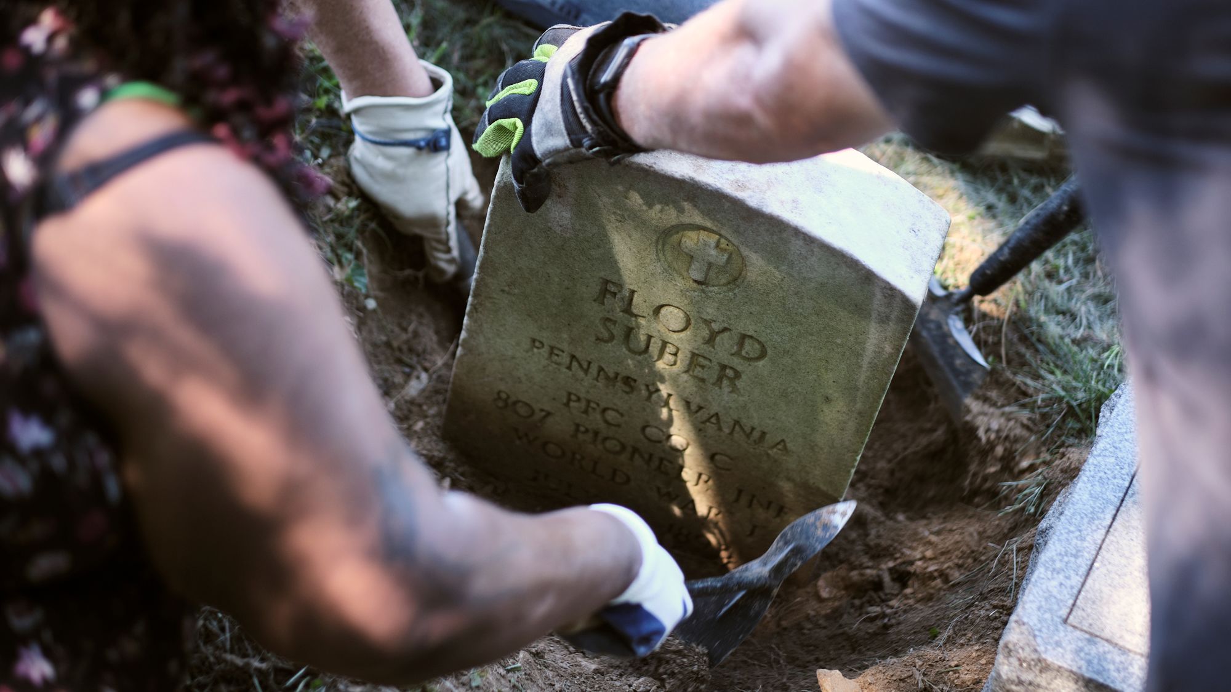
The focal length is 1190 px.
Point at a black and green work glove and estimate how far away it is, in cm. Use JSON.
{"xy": [562, 104], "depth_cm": 68.9}
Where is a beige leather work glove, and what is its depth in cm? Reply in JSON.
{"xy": [416, 167], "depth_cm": 90.4}
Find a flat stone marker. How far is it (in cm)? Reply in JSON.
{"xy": [693, 336], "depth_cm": 80.6}
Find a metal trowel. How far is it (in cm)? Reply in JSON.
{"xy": [990, 276], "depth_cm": 94.2}
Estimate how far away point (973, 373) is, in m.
0.93
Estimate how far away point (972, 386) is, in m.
0.93
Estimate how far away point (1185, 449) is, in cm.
42.5
